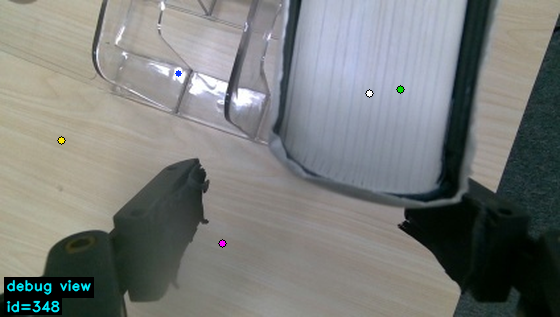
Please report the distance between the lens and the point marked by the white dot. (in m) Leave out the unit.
0.088
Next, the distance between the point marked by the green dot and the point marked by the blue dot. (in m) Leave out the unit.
0.245
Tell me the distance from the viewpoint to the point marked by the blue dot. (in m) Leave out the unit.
0.281
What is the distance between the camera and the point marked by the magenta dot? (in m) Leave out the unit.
0.274
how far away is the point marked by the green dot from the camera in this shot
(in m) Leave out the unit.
0.087
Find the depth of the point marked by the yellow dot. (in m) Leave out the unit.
0.289
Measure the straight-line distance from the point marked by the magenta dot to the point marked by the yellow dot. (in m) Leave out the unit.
0.195
